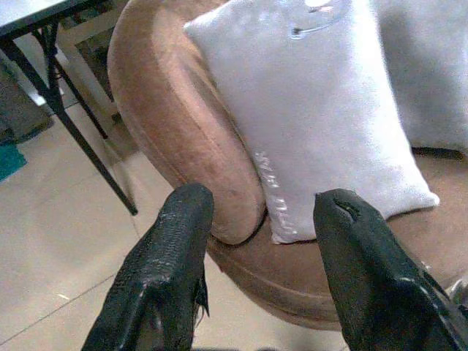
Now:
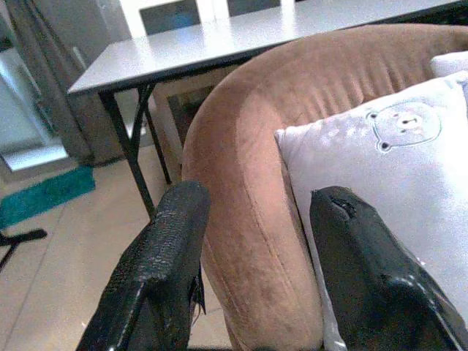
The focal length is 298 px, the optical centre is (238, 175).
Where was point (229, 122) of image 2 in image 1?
[144, 38]
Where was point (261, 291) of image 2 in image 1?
[206, 168]
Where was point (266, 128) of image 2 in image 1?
[180, 40]
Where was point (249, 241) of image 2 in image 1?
[187, 132]
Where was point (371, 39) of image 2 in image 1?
out of view
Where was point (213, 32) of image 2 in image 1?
out of view
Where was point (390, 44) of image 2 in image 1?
out of view
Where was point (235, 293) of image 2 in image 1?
[185, 175]
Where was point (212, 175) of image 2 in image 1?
[140, 86]
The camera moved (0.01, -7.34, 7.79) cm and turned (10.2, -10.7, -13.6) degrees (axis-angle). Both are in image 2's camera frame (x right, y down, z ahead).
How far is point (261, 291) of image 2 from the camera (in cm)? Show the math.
Same point in image 1: (206, 168)
Lens distortion: small
Without the rotation = (206, 168) rotated by (-10.2, 10.7, 13.6) degrees = (258, 220)
Disparity in y = 220 − 291 = -71 px
Pixels from centre = 220 − 175 = 45 px
Depth = (focal length × move down − pixels from centre × move ahead) / disparity = (298 × (-7.34) − 45 × 7.79) / (-71) = (-2187.32 − 350.55) / (-71) = -2537.87 / (-71) = 35.7 cm
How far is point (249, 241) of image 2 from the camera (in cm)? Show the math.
Same point in image 1: (187, 132)
Lens distortion: small
Without the rotation = (187, 132) rotated by (-10.2, 10.7, 13.6) degrees = (248, 181)
Disparity in y = 181 − 241 = -60 px
Pixels from centre = 181 − 175 = 6 px
Depth = (focal length × move down − pixels from centre × move ahead) / disparity = (298 × (-7.34) − 6 × 7.79) / (-60) = (-2187.32 − 46.74) / (-60) = -2234.06 / (-60) = 37.2 cm
